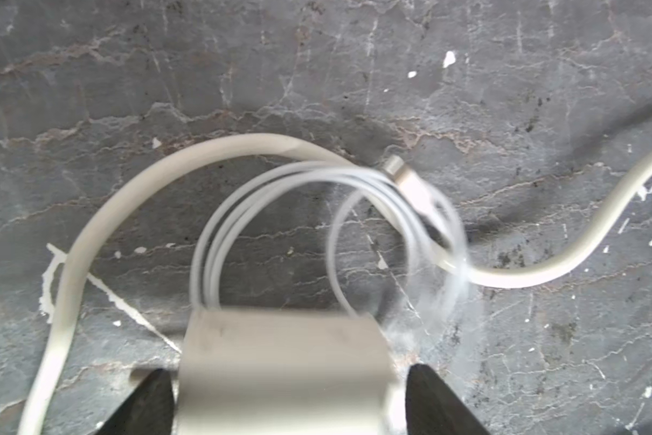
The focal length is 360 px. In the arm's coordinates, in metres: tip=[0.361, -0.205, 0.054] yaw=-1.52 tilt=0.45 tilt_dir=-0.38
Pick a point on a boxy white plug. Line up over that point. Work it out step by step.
Boxy white plug: at (278, 418)
Where the gripper would land: (288, 394)
Gap right in the picture ~ -0.003 m
Gap up in the picture ~ -0.004 m
Picture right, in the arm's axes = (cos(yaw), sin(yaw)) = (cos(-1.52), sin(-1.52)) = (0.051, -0.999)
Picture up, in the arm's axes = (-sin(yaw), cos(yaw)) = (0.999, 0.051)
Move = gap right * picture right + gap up * picture up = -0.003 * (0.051, -0.999) + (-0.004) * (0.999, 0.051) = (-0.004, 0.003) m
Target = tip + move = (0.361, -0.205) + (-0.004, 0.003) = (0.357, -0.202) m
Distance to move = sqrt((-0.004)**2 + 0.003**2) = 0.005 m
Lined up already (within 0.02 m)? 0.005 < 0.02, so yes
